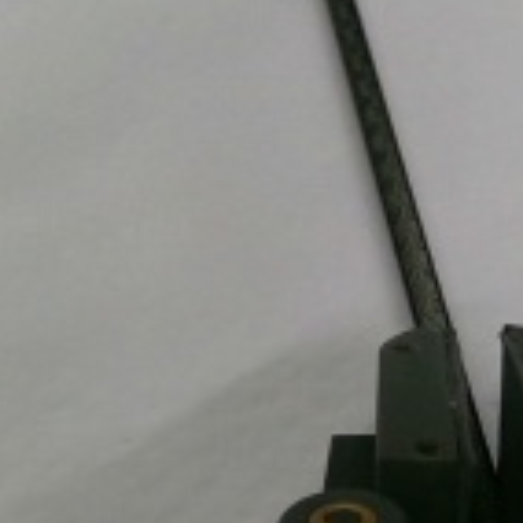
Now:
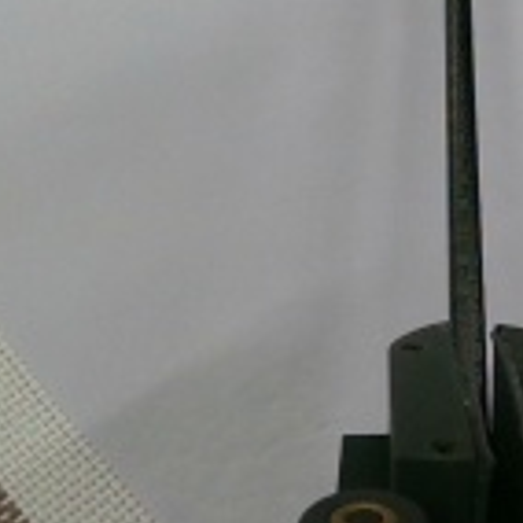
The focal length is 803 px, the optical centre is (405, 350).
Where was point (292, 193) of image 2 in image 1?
[113, 143]
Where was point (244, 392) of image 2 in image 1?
[38, 398]
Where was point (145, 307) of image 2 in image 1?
out of view
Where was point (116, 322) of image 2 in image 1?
out of view
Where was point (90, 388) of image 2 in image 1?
out of view
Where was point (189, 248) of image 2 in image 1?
out of view
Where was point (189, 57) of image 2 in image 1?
out of view
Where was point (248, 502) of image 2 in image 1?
out of view
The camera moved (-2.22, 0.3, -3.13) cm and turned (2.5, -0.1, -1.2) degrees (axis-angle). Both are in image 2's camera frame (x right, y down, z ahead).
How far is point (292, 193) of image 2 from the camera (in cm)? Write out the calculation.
In image 1: (113, 143)
Lens distortion: small
Without the rotation = (113, 143) rotated by (-2.5, 0.1, 1.2) degrees = (122, 174)
Parallax in x = 122 - 292 = -170 px
Pixels from centre = 122 - 405 = -283 px
Depth = (focal length × move right - pixels from centre × move ahead) / parallax = (803 × (-2.22) - (-283) × (-3.13)) / (-170) = (-1782.66 - 885.79) / (-170) = -2668.45 / (-170) = 15.7 cm
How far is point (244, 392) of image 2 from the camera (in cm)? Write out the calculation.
In image 1: (38, 398)
Lens distortion: small
Without the rotation = (38, 398) rotated by (-2.5, 0.1, 1.2) degrees = (37, 426)
Parallax in x = 37 - 244 = -207 px
Pixels from centre = 37 - 405 = -368 px
Depth = (focal length × move right - pixels from centre × move ahead) / parallax = (803 × (-2.22) - (-368) × (-3.13)) / (-207) = (-1782.66 - 1151.84) / (-207) = -2934.5 / (-207) = 14.2 cm
